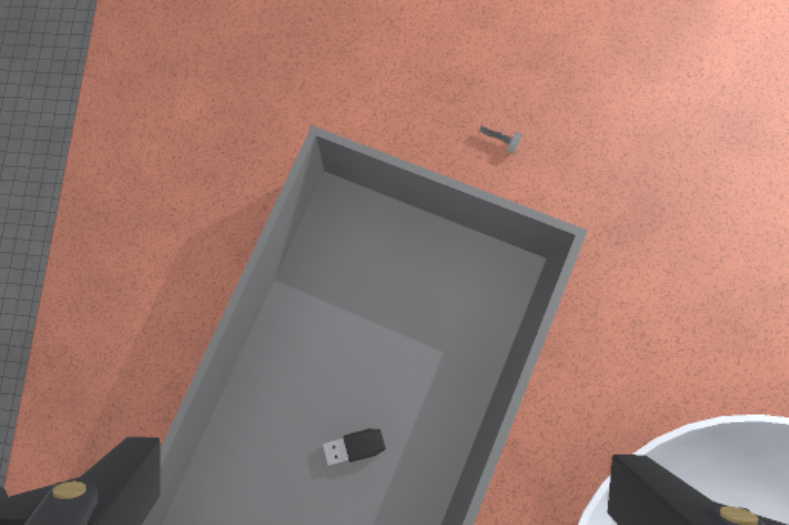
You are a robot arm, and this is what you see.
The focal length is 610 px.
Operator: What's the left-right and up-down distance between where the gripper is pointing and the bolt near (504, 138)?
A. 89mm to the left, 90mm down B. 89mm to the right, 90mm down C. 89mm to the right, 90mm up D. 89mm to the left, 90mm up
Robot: C. 89mm to the right, 90mm up
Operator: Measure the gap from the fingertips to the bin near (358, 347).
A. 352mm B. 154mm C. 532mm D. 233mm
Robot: D. 233mm
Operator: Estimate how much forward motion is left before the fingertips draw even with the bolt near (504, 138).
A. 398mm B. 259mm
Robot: B. 259mm
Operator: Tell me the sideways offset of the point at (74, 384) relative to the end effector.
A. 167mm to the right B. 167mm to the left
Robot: B. 167mm to the left
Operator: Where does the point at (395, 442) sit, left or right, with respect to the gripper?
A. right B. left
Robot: A. right
